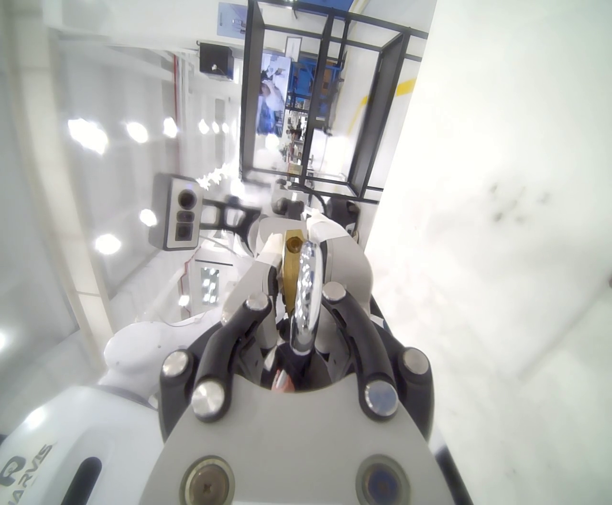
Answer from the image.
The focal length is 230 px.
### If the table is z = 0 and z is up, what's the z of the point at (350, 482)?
0.196 m.

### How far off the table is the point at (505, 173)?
0.000 m.

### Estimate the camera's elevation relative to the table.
0.217 m.

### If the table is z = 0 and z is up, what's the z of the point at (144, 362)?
0.436 m.

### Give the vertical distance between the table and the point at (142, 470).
0.349 m.

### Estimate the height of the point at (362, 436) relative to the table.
0.193 m.

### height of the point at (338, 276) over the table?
0.192 m.

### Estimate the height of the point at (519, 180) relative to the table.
0.000 m.

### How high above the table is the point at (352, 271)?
0.187 m.

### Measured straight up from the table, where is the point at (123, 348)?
0.483 m.

